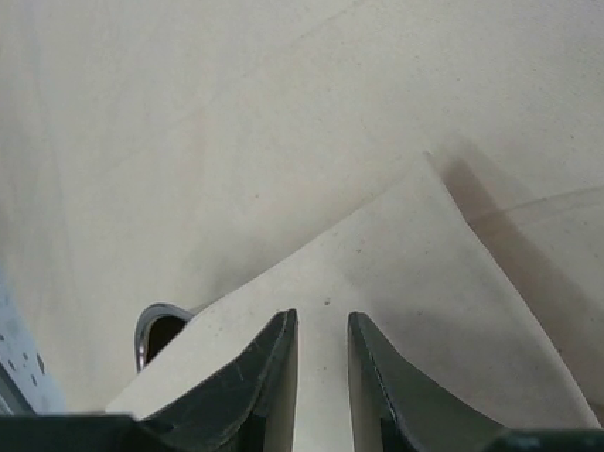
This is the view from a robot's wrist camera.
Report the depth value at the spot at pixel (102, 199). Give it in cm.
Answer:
Estimated at 30.9 cm.
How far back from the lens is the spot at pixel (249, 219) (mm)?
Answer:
I'd say 231 mm.
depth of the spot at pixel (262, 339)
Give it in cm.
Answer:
11.8 cm.
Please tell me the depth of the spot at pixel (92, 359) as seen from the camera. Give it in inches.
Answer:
The spot at pixel (92, 359) sits about 14.3 in away.
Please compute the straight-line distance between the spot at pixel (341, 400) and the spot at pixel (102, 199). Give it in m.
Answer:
I get 0.200 m.
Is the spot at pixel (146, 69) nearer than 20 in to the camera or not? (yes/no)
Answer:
yes
